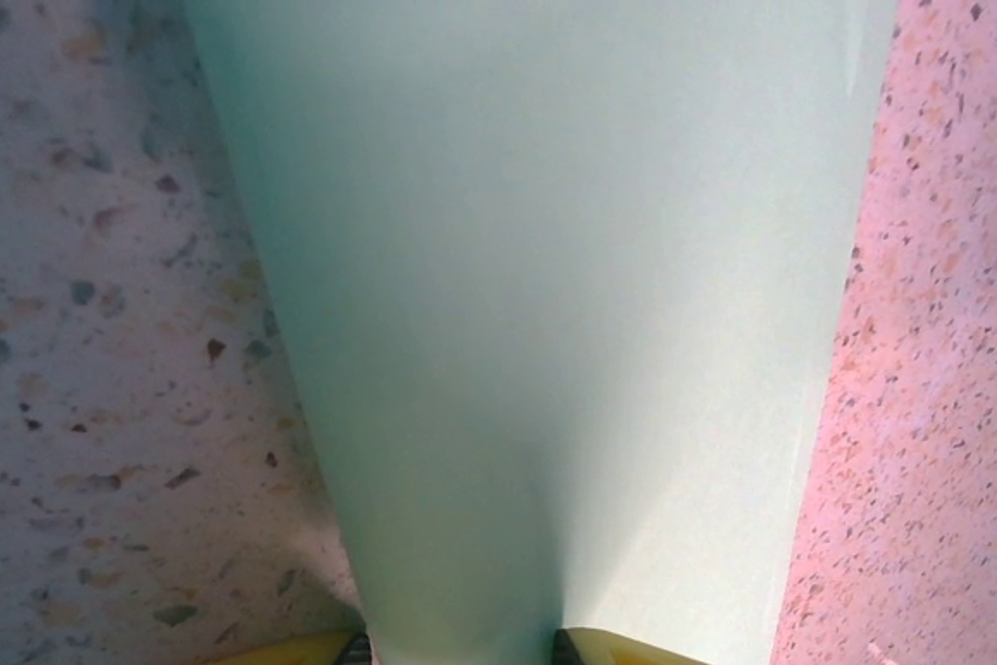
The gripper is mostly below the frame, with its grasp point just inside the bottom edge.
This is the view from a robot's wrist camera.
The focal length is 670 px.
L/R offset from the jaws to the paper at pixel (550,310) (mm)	11 to the right
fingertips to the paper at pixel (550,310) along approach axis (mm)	11
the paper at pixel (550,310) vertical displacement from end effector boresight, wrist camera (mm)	47 up
